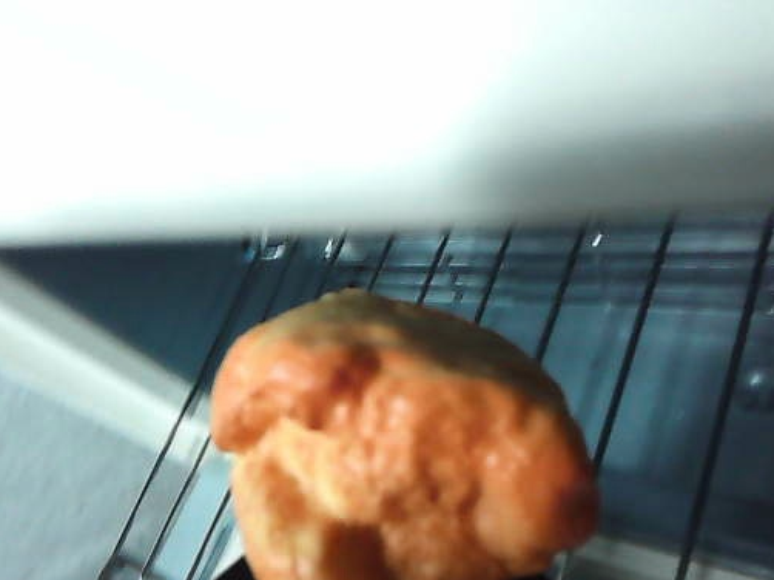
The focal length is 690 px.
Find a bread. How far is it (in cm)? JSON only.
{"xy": [397, 465], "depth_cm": 7.8}
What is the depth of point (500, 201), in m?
0.080
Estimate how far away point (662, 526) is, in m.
0.200
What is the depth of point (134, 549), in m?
0.360
